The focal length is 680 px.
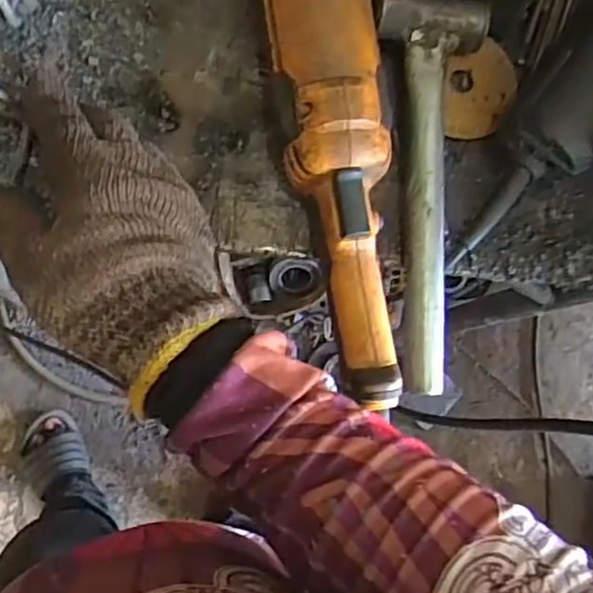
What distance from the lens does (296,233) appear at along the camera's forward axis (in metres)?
0.417

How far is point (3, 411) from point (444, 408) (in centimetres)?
78.8

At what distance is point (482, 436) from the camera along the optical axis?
1300 mm

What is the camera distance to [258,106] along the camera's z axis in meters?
0.425

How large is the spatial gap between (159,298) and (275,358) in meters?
0.061

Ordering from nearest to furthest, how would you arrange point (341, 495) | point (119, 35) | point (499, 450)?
point (341, 495) < point (119, 35) < point (499, 450)

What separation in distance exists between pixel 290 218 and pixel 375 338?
0.098 metres

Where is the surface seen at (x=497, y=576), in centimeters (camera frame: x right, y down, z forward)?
(7.7, 10.8, 26.1)

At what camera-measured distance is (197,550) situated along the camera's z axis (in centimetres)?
33.8

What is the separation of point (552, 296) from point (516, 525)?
611mm

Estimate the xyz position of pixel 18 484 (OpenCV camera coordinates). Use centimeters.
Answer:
(-49.0, 33.1, 118.1)

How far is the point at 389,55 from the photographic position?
0.430 metres

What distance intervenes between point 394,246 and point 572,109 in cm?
12.5

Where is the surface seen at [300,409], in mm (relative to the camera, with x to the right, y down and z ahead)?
(2, 50, 300)

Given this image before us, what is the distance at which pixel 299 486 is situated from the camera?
288mm

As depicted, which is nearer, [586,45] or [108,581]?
[108,581]

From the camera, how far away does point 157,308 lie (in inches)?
12.34

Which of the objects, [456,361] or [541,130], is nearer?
[541,130]

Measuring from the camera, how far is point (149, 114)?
415 millimetres

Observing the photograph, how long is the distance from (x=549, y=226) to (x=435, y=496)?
0.711 ft

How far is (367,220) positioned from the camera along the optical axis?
0.378 meters

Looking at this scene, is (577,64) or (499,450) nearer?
(577,64)

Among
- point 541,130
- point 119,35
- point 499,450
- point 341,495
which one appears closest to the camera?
point 341,495
